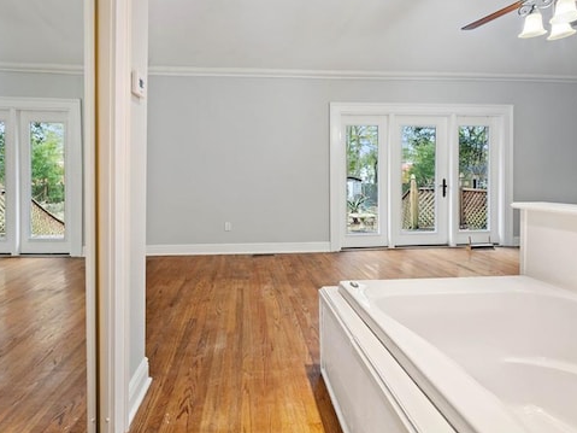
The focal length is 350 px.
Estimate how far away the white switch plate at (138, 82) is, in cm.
155.0
